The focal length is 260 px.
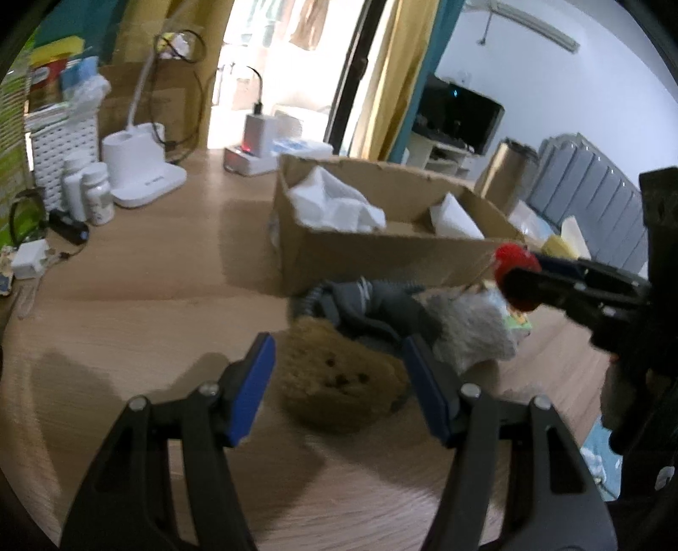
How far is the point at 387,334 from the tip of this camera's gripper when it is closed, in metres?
0.054

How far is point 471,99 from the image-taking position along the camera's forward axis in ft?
4.509

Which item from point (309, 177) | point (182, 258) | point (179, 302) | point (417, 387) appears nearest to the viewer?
point (417, 387)

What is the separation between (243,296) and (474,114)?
1.986 meters

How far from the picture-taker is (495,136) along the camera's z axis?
1.589 metres

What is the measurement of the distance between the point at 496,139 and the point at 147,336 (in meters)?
2.316

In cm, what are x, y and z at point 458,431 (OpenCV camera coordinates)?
(3.6, 4.6, 6.0)

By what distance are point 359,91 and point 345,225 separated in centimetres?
119.0

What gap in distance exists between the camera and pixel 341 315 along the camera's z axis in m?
0.168

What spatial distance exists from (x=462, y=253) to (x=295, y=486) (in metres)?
0.210

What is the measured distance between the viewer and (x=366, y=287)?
17.9 cm

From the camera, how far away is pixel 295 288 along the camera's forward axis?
0.186 meters

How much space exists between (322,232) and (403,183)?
0.181m

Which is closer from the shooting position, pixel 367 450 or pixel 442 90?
pixel 367 450

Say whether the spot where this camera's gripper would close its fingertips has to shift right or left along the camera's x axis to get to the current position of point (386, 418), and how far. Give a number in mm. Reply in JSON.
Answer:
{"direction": "right", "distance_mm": 31}

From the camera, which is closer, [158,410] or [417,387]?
[158,410]

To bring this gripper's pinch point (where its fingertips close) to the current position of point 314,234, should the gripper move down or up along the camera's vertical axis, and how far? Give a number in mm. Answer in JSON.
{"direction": "up", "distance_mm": 57}

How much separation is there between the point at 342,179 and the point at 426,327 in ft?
0.559

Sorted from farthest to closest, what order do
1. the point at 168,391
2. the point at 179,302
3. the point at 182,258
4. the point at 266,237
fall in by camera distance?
the point at 266,237, the point at 182,258, the point at 179,302, the point at 168,391

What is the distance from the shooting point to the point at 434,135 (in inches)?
49.61

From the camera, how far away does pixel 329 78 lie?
1500 mm

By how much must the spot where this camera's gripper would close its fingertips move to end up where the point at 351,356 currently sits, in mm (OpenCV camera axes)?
(8, 9, 3)

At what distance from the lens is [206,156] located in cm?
35.3

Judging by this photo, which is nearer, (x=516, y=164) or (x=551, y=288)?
(x=551, y=288)

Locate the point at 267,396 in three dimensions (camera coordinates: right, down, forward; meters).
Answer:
(-0.040, 0.070, 0.134)

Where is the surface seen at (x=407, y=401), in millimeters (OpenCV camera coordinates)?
(46, 84, 152)

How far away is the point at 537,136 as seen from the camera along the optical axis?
1388mm
